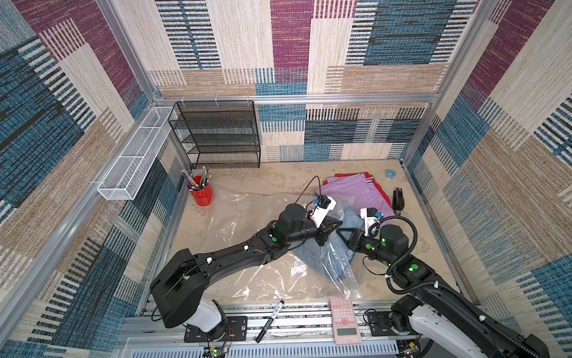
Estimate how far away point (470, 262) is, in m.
0.839
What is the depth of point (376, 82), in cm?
92.7
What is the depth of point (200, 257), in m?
0.466
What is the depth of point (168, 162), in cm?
107.2
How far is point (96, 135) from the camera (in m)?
0.672
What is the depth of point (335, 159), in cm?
126.6
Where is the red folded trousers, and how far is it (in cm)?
(368, 176), 110.5 cm
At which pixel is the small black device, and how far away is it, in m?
(397, 205), 1.001 m
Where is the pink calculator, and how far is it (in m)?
(346, 328), 0.741 m
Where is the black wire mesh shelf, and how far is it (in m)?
(217, 134), 1.118 m
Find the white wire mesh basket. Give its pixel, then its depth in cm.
(125, 177), 72.5 cm
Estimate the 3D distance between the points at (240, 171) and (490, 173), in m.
1.027
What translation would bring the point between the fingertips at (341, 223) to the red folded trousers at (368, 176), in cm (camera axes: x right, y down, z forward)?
21.8, -16.6, 37.6
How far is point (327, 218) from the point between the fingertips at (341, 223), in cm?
6.3
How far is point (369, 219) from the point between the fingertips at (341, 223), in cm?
8.7
